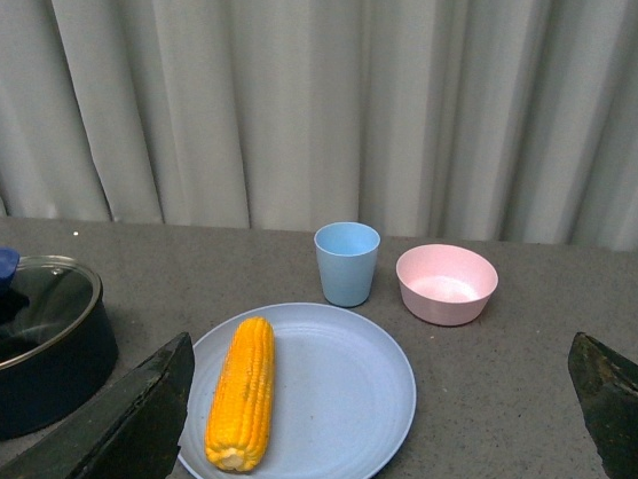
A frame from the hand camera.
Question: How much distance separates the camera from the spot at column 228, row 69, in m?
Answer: 0.620 m

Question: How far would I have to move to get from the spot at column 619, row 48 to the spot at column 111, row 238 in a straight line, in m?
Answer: 0.753 m

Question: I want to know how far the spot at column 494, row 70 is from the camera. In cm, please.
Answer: 59.4 cm

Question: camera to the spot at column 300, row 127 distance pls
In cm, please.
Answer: 64.2 cm

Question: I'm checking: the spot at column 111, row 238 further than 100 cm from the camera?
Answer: Nope

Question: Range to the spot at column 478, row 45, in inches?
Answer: 23.5 in

